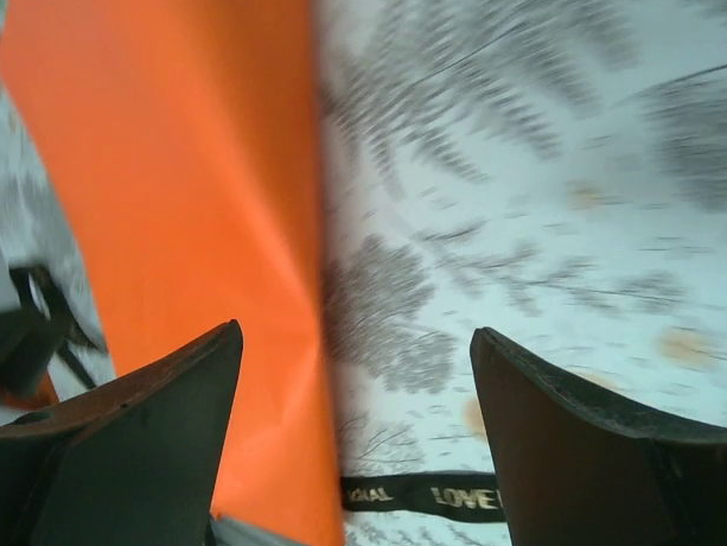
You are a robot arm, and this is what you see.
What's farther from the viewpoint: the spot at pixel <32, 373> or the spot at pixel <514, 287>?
the spot at pixel <32, 373>

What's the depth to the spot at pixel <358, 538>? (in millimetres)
~330mm

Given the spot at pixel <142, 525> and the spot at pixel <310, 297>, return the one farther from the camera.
the spot at pixel <310, 297>

